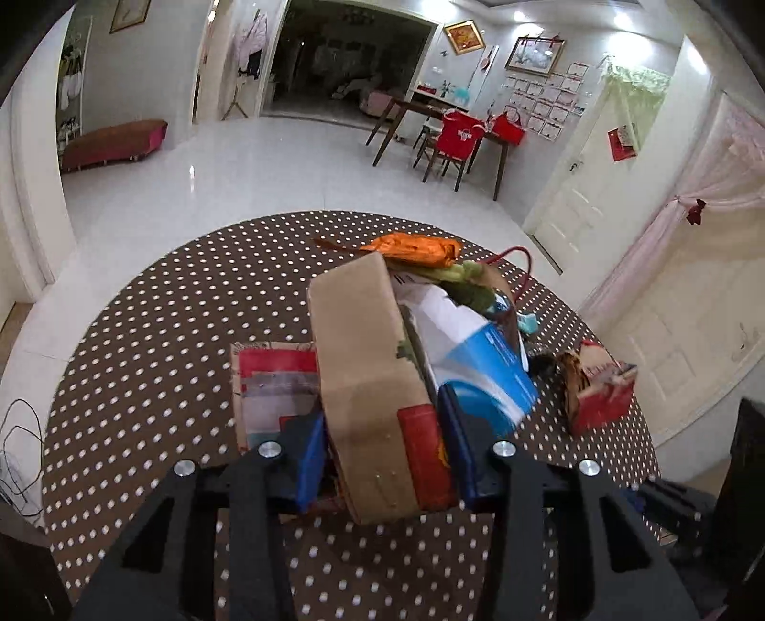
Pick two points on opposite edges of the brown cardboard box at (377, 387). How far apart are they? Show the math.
Actual span ≈ 3.3 cm
Edge pixels: (322, 400), (420, 378)
Span in the image = √((420 − 322)² + (400 − 378)²) = 100 px
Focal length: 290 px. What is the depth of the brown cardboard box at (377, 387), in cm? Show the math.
Distance from the camera = focal length × actual span ÷ span in the image = 290 × 3.3 ÷ 100 = 9.6 cm
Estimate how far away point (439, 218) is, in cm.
209.2
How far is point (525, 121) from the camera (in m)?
2.371
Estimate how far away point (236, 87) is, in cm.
258.0
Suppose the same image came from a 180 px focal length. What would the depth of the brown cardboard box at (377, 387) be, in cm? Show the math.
Distance from the camera = focal length × actual span ÷ span in the image = 180 × 3.3 ÷ 100 = 5.9 cm
